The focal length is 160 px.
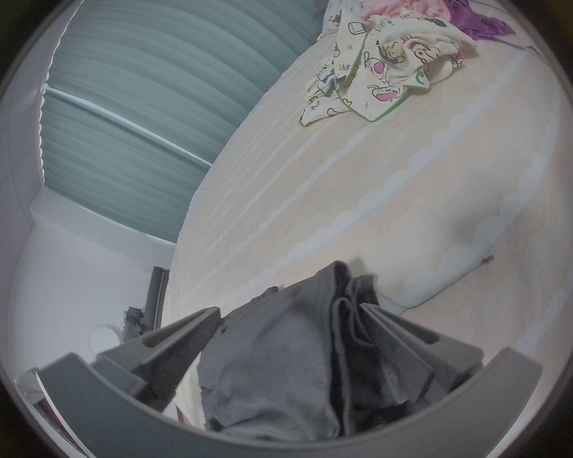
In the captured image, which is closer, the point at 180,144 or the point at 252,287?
the point at 252,287

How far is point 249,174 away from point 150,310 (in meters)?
2.264

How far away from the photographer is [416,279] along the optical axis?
82 mm

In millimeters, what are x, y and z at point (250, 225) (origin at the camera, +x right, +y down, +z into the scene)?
(-61, -6, 264)

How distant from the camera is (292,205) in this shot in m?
0.201

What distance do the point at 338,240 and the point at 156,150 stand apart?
1.826 meters

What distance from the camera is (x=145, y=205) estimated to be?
1551 mm

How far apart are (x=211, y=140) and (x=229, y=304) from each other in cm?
150.7

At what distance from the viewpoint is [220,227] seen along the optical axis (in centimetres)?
38.0

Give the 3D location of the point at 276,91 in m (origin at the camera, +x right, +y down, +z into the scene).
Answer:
(-0.047, -0.655, 0.603)

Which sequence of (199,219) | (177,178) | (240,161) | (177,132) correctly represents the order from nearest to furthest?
(240,161) → (199,219) → (177,132) → (177,178)

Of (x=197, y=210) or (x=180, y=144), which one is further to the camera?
(x=180, y=144)

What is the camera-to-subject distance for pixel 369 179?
133 millimetres

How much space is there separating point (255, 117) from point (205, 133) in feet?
2.788

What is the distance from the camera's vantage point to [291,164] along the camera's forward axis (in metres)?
0.241

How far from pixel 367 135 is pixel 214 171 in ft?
3.018

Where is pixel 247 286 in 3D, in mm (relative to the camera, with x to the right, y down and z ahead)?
(-55, 81, 211)

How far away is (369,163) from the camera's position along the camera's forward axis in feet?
0.454

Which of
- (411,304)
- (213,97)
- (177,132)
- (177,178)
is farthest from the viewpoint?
(177,178)

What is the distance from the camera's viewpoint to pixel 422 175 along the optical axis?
97mm

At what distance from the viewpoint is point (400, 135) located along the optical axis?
0.120 m

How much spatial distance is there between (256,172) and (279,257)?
0.227m
